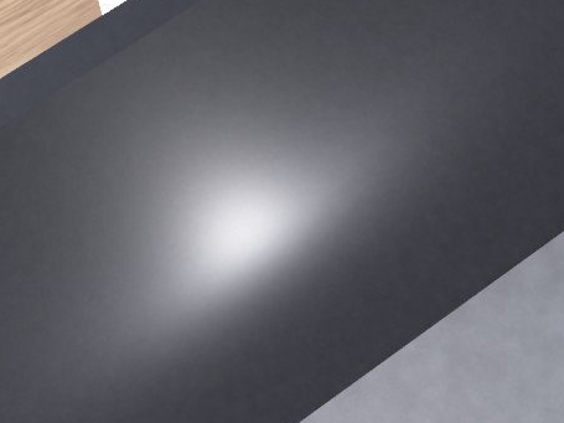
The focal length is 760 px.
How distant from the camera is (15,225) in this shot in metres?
0.35

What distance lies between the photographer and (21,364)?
471 millimetres

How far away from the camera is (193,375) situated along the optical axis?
0.73m

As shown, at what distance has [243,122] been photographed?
0.40 metres
